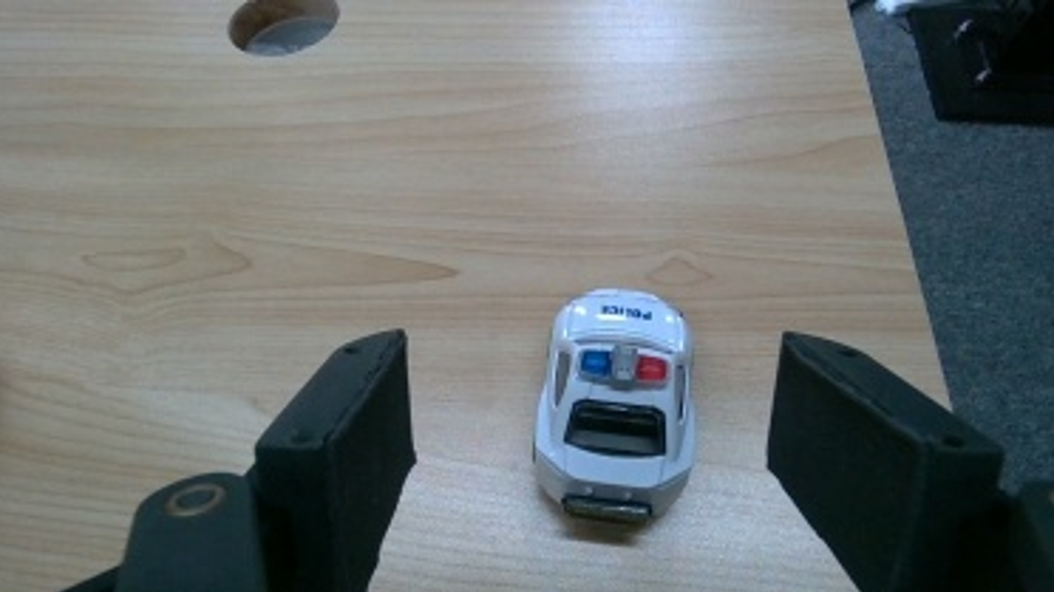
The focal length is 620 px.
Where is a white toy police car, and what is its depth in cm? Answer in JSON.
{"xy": [613, 417], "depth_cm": 14.9}
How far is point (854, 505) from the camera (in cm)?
8.1
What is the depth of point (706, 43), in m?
0.259
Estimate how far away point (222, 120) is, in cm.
24.8
